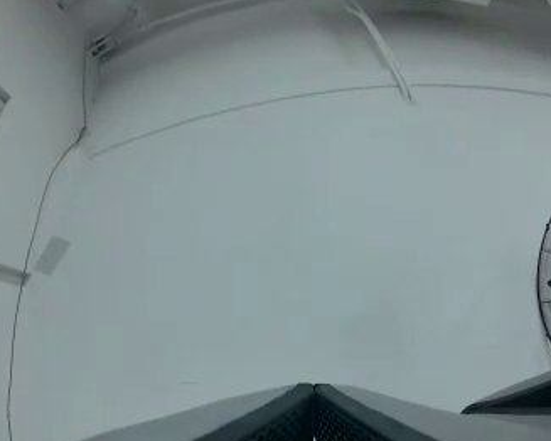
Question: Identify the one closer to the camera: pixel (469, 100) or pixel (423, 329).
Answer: Pixel (423, 329)

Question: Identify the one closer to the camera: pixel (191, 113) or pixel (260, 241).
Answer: Pixel (260, 241)

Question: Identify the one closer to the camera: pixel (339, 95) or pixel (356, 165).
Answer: Pixel (356, 165)

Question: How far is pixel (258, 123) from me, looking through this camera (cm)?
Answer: 116.2cm

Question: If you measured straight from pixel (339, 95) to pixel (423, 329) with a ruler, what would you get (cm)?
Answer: 108.6cm

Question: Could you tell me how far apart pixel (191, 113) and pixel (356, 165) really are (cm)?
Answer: 87.4cm

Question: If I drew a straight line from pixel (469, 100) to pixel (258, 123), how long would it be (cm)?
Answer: 107.1cm

